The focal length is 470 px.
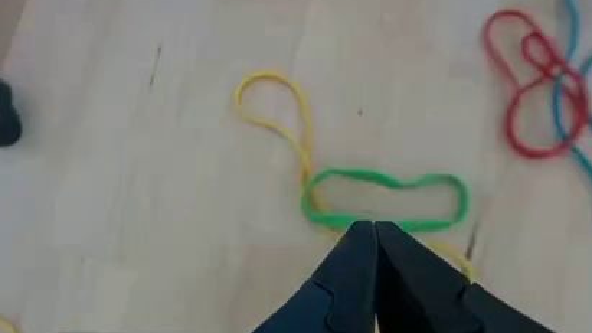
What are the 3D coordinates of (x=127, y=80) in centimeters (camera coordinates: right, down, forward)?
(-8.1, -4.2, 22.8)

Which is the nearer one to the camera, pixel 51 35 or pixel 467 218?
pixel 467 218

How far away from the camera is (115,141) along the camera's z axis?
0.222 meters

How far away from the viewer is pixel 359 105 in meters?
0.221

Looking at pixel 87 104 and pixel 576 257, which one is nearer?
pixel 576 257

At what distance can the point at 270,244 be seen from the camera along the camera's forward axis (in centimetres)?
21.1

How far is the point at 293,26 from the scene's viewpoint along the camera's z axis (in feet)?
0.753

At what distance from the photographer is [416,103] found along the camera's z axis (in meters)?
0.220

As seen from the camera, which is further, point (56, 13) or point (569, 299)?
point (56, 13)

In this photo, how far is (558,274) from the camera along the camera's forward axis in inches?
8.00

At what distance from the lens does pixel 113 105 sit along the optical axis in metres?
0.225

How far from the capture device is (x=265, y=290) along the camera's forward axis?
0.207 m

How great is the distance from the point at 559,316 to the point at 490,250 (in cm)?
4.1

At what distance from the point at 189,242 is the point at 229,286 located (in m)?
0.027

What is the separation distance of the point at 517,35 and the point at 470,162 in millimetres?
70

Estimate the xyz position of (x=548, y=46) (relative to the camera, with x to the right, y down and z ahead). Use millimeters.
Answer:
(123, -59, 222)

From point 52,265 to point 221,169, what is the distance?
8.6cm
